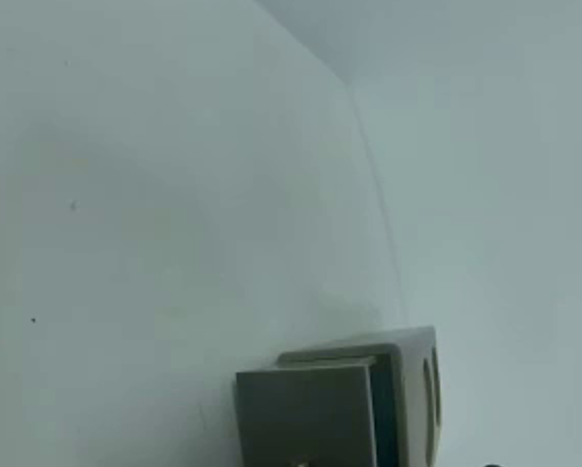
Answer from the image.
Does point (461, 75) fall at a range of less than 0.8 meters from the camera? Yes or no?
yes
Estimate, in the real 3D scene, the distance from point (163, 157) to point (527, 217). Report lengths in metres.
Around 0.529 meters, point to point.
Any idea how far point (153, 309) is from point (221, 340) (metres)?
About 0.040 meters apart.
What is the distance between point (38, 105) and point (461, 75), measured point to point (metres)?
Somewhere around 0.551 meters.
